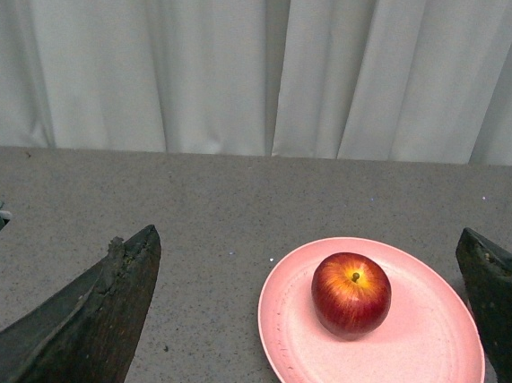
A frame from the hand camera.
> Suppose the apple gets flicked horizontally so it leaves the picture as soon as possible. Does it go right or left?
Right.
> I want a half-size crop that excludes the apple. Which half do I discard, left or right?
Right.
